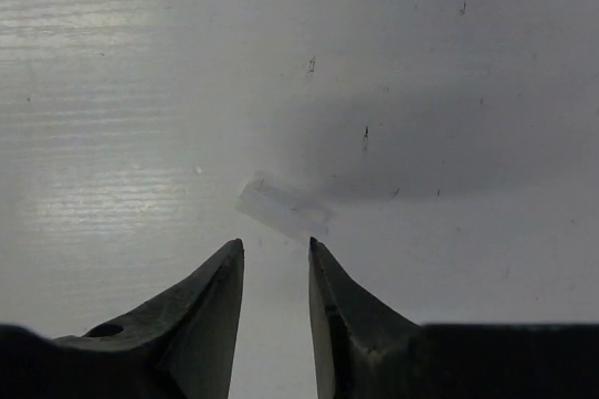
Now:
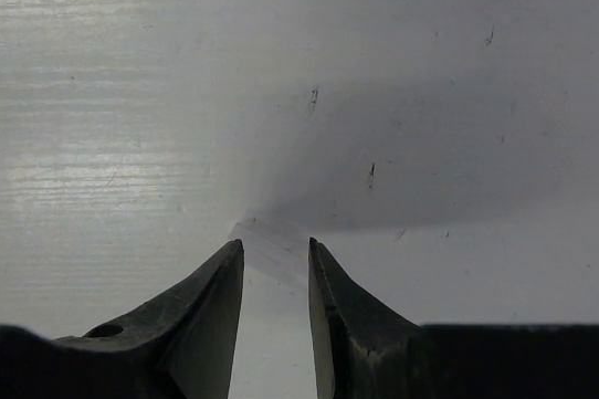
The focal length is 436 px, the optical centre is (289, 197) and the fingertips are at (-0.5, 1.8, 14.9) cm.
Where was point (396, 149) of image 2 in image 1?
[386, 113]
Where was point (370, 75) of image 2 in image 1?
[360, 46]
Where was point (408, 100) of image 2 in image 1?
[394, 67]
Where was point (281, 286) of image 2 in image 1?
[288, 245]
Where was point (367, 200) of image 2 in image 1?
[363, 161]
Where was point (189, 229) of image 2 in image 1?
[205, 198]
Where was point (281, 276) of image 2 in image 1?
[288, 232]
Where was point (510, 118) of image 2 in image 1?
[486, 81]
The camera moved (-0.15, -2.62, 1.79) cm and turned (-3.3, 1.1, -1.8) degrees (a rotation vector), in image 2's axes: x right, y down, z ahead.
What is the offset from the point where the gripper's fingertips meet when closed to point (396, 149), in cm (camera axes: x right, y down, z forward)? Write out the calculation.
Match in image 1: (386, 113)
Lens distortion: small
With the camera's turn undone = (386, 113) rotated by (3.3, -1.1, 1.8) degrees = (381, 90)
Disparity in y = 90 - 149 = -59 px
Pixels from centre = 90 - 197 = -107 px
Depth = (focal length × move down - pixels from centre × move ahead) / disparity = (436 × (-2.62) - (-107) × 1.79) / (-59) = (-1142.32 - (-191.53)) / (-59) = -950.79 / (-59) = 16.1 cm
Right of the camera = (x - centre x) × depth / focal length = (396 - 289) × 16.1 / 436 = 4.0 cm
Down from the camera = (y - centre y) × depth / focal length = (149 - 197) × 16.1 / 436 = -1.8 cm
Offset = (right, down, depth) - fingertips = (4.0, -1.8, 16.1) - (-0.5, 1.8, 14.9) = (4.5, -3.6, 1.2) cm
Between the fingers? no
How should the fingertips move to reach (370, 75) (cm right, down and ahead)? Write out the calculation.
Match in image 1: (360, 46)
Lens distortion: small
With the camera's turn undone = (360, 46) rotated by (3.3, -1.1, 1.8) degrees = (358, 20)
Disparity in y = 20 - 75 = -55 px
Pixels from centre = 20 - 197 = -177 px
Depth = (focal length × move down - pixels from centre × move ahead) / disparity = (436 × (-2.62) - (-177) × 1.79) / (-55) = (-1142.32 - (-316.83)) / (-55) = -825.49 / (-55) = 15.0 cm
Right of the camera = (x - centre x) × depth / focal length = (370 - 289) × 15.0 / 436 = 2.8 cm
Down from the camera = (y - centre y) × depth / focal length = (75 - 197) × 15.0 / 436 = -4.2 cm
Offset = (right, down, depth) - fingertips = (2.8, -4.2, 15.0) - (-0.5, 1.8, 14.9) = (3.3, -6.0, 0.1) cm
Between the fingers? no
